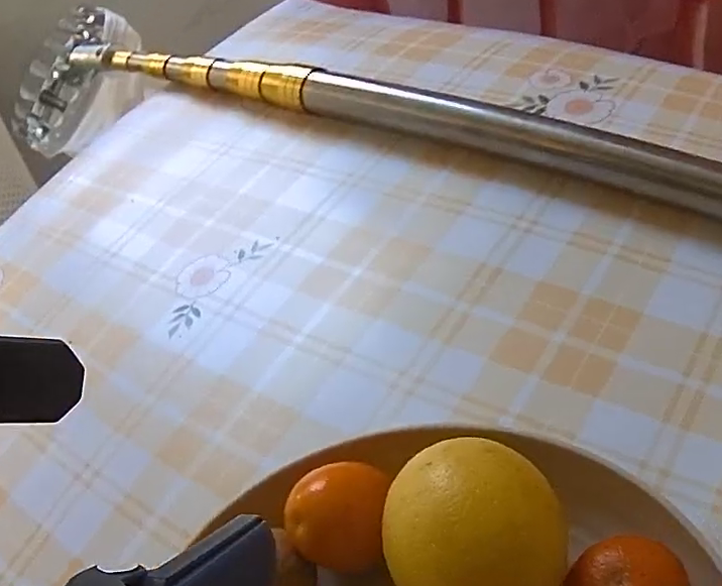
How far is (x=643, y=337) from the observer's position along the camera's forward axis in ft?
0.967

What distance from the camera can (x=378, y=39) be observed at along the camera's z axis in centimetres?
54.5

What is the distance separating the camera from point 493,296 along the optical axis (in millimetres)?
331

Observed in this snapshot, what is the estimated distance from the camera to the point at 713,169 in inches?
12.49

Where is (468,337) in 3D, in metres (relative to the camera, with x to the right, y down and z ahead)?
(0.045, 0.019, 0.318)

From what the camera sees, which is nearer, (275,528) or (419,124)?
(275,528)

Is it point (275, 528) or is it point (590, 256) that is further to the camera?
point (590, 256)

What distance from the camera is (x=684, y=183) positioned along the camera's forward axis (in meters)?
0.324

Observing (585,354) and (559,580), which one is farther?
(585,354)

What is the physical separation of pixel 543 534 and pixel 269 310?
0.198m

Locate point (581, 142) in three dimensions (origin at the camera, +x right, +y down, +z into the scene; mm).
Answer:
(106, -75, 355)

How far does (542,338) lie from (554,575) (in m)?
0.130

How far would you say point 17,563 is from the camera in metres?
0.293

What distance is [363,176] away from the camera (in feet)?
1.379

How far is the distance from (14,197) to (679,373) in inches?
50.08

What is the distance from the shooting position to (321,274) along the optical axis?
370 millimetres

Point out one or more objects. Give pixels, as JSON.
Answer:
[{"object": "round bowl", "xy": [643, 484]}]

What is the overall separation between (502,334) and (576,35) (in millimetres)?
614
